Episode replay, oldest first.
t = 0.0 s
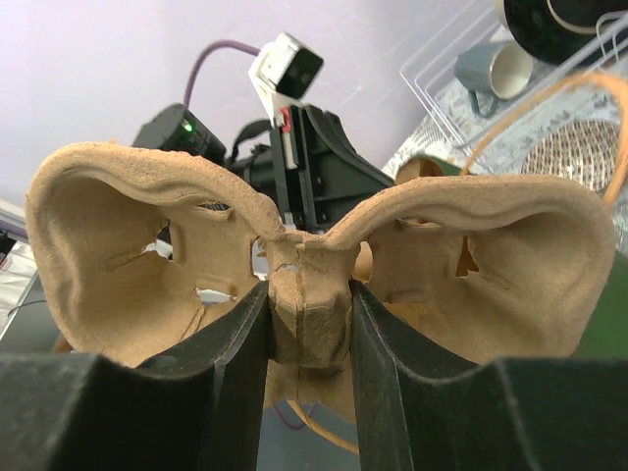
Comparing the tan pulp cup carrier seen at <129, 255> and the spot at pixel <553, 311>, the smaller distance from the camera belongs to the spot at pixel <553, 311>.
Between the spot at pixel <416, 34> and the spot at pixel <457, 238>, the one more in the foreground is the spot at pixel <457, 238>.
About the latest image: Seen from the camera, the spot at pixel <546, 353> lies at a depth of 5.6 inches.
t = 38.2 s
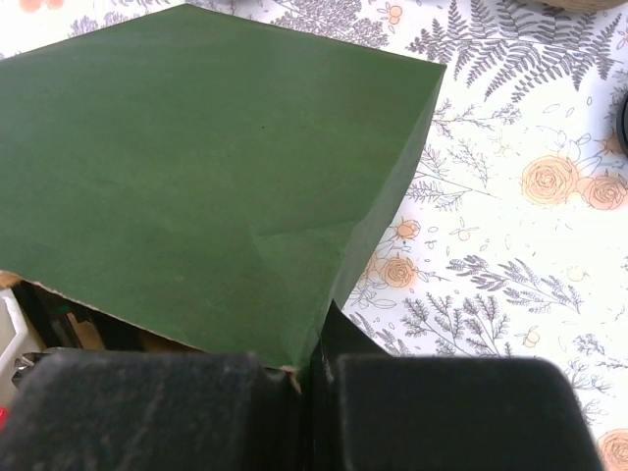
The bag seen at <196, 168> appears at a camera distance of 5.4 inches.
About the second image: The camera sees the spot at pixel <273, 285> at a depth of 4.0 inches.
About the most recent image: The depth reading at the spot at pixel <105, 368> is 1.3 inches.
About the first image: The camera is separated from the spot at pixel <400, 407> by 2.5 inches.
